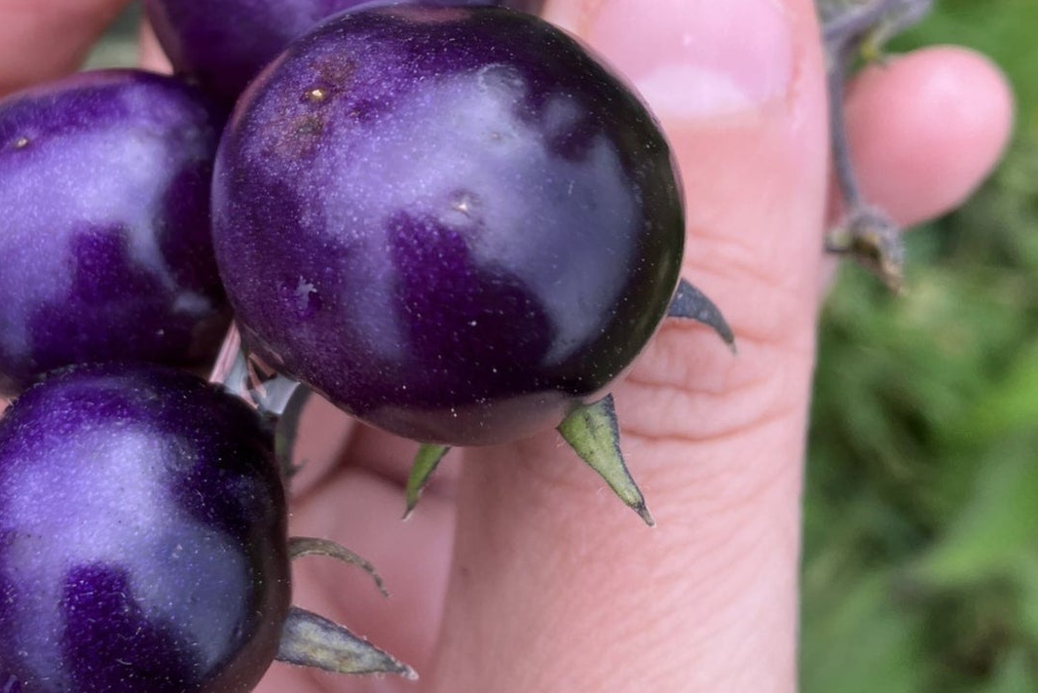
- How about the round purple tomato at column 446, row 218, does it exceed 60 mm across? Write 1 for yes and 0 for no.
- 0
